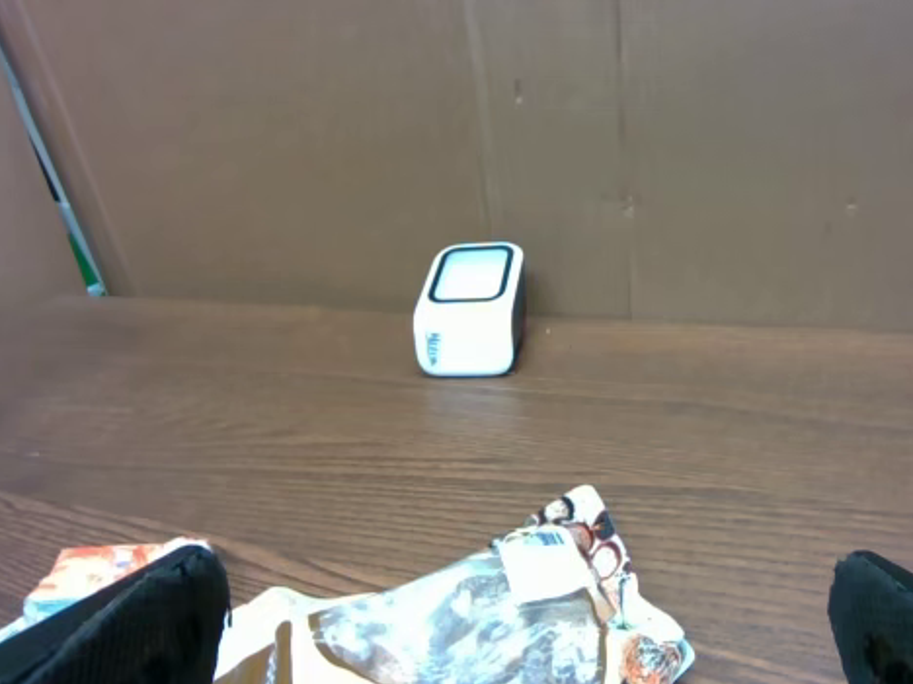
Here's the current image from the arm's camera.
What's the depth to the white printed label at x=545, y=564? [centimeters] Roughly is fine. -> Around 31 centimeters.
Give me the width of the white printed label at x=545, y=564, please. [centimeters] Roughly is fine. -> I'd put it at 4 centimeters.
